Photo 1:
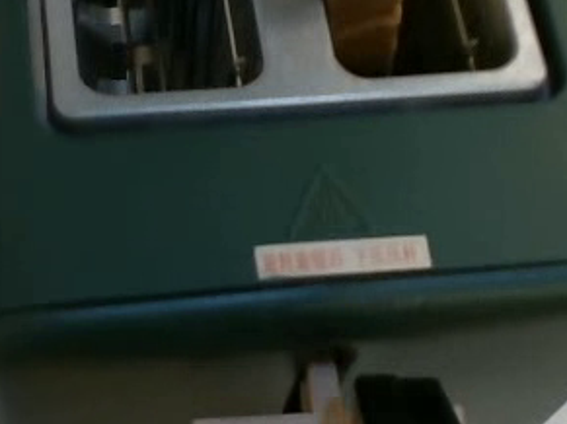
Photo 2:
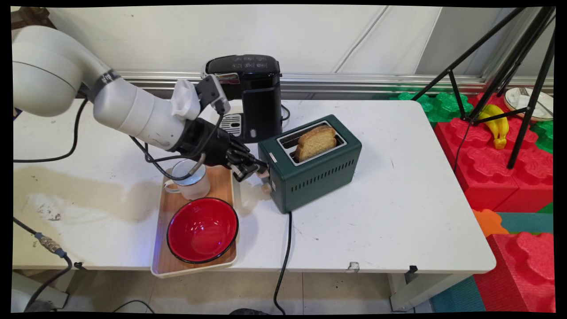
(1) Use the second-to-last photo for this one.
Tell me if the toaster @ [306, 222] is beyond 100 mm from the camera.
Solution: yep
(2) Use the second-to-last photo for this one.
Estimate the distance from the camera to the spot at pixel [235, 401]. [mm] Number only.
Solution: 225
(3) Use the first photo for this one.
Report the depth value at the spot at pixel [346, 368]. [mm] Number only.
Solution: 216
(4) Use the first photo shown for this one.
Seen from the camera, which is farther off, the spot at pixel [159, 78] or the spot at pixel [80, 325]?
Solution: spot at pixel [159, 78]
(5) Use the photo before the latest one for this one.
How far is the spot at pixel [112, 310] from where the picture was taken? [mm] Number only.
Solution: 193
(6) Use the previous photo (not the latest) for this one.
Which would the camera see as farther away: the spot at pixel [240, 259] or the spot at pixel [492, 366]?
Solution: spot at pixel [492, 366]
